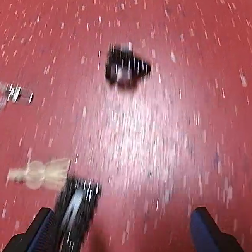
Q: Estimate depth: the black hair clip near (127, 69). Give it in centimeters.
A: 16.7 centimeters
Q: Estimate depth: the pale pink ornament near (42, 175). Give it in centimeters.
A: 18.0 centimeters
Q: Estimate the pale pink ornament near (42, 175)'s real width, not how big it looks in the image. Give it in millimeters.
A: 23 millimeters
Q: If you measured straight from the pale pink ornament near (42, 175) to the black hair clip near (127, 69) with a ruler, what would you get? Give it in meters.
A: 0.104 meters
